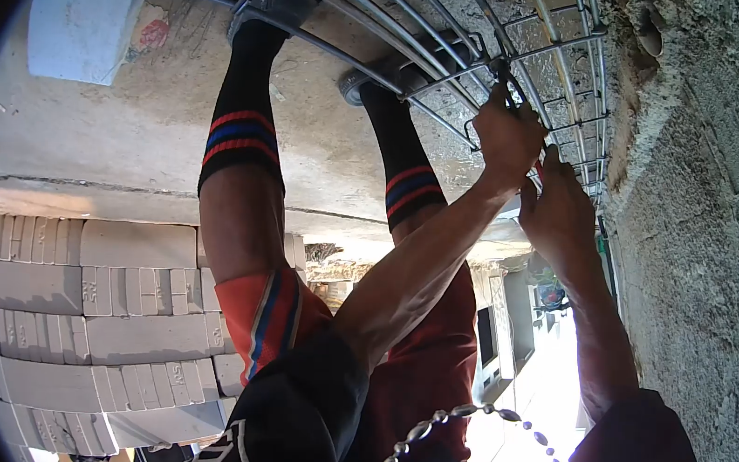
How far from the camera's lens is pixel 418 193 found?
0.42 metres

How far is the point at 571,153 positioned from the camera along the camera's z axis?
2.806 ft

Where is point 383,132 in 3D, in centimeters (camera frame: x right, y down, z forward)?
(2.2, -16.9, 47.5)

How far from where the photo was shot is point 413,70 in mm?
417

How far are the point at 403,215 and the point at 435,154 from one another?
0.51 m

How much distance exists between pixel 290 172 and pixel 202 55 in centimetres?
53.4

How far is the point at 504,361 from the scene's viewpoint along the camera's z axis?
5.80m

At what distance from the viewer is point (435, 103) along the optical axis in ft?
1.98

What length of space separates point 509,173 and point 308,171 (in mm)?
729

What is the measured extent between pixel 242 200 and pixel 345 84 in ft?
1.21

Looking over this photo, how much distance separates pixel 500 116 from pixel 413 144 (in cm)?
20.8

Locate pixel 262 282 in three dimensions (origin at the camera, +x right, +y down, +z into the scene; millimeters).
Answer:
(-83, 39, 209)

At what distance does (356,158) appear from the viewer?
85.4cm

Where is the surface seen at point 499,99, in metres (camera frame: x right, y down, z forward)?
(0.143, -0.151, 0.276)

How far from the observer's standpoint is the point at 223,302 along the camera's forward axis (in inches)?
8.66

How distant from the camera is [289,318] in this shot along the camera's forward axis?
0.21 meters

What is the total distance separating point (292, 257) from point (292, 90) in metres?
1.15

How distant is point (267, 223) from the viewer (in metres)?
0.24
